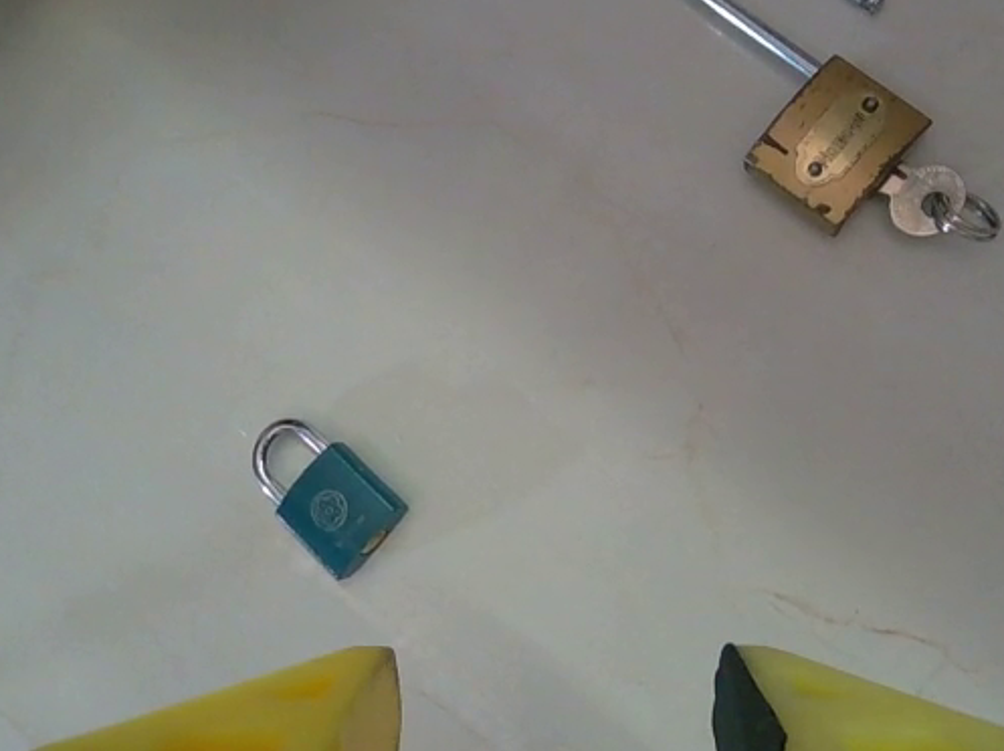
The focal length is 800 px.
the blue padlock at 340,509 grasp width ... 2.3 cm.
